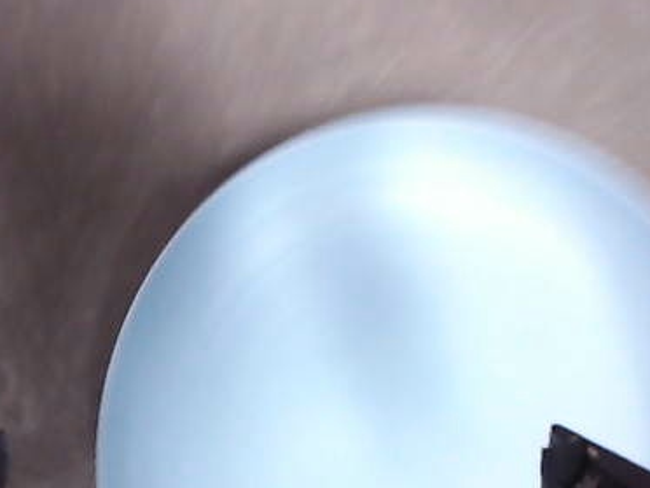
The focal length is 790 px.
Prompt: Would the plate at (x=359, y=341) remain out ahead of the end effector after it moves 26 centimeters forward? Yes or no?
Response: no

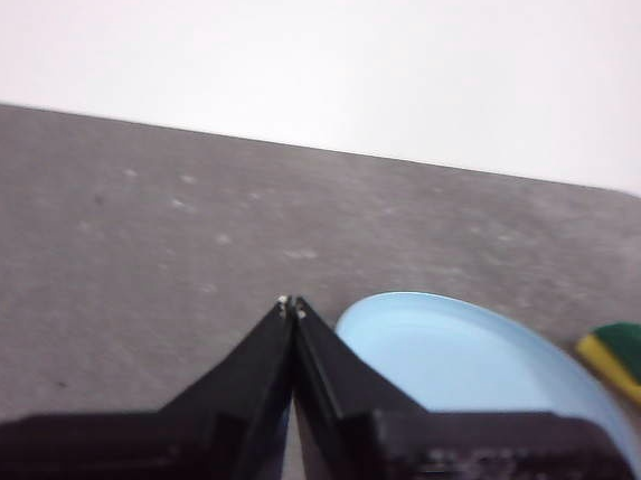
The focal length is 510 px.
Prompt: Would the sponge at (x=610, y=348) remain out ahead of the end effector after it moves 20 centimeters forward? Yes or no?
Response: yes

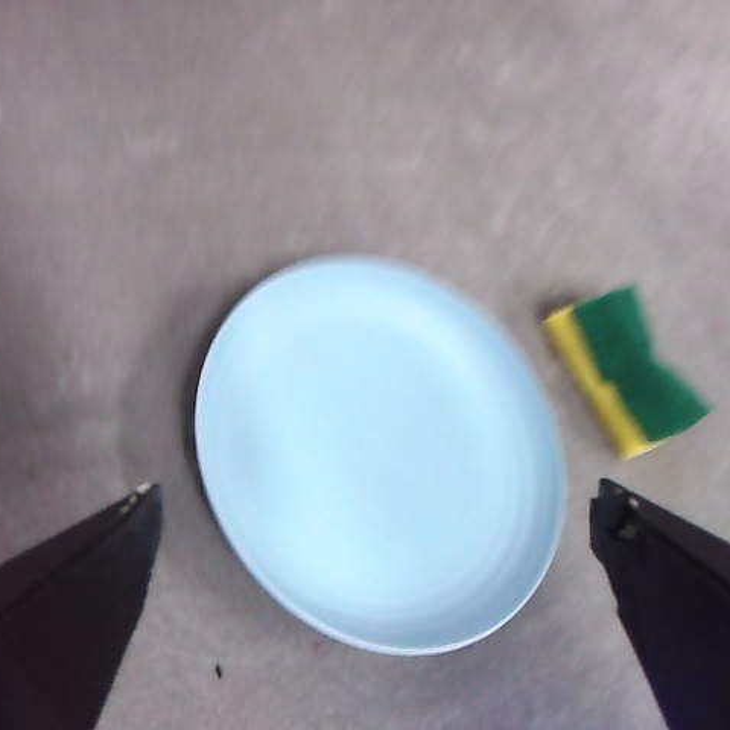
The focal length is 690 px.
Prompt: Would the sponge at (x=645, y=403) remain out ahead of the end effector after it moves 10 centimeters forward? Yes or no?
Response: yes

